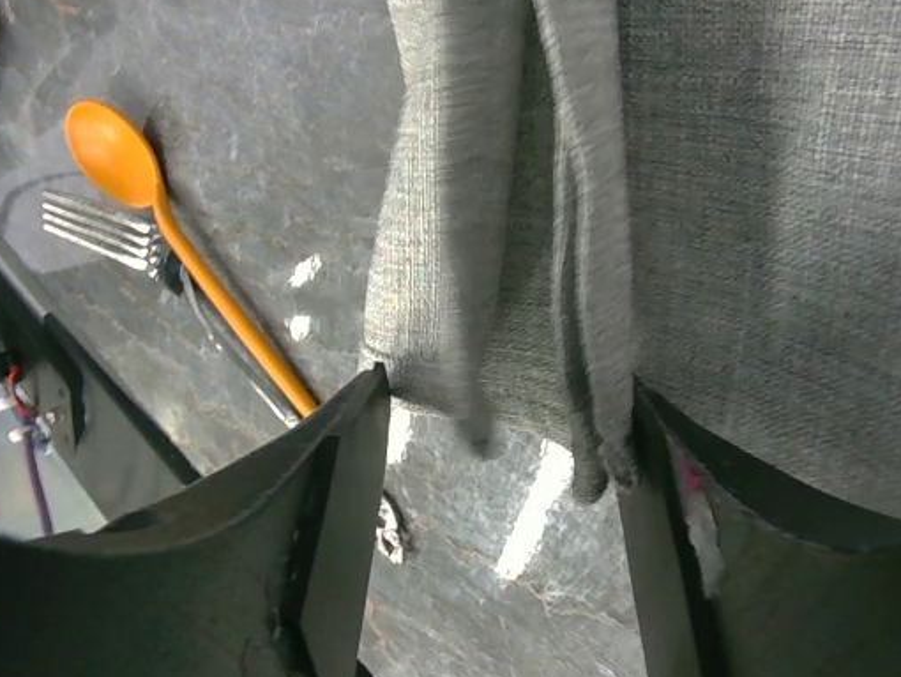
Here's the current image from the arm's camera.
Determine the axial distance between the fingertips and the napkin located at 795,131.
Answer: 1.6 cm
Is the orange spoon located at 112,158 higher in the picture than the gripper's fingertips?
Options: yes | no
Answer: yes
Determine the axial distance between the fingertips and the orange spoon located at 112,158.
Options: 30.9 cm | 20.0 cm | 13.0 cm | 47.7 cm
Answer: 13.0 cm
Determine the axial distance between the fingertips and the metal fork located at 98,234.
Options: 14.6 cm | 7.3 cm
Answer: 14.6 cm
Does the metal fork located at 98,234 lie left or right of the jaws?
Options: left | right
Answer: left
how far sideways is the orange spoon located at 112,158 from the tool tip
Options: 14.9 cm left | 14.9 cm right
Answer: 14.9 cm left
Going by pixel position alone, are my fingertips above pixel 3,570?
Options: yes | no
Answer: yes
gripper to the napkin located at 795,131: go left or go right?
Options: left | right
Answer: right
